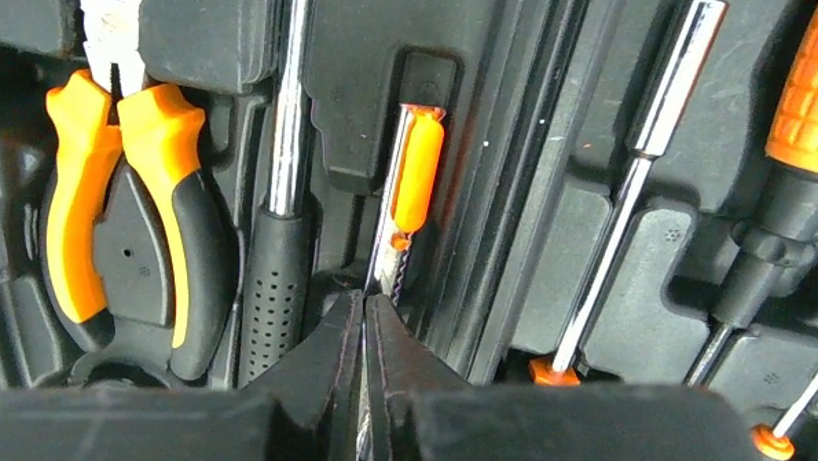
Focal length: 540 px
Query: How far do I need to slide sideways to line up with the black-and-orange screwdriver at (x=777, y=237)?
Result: Right by 9.5 cm.
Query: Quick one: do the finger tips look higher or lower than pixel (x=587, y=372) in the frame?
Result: Higher.
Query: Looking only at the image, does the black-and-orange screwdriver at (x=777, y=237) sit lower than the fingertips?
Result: No.
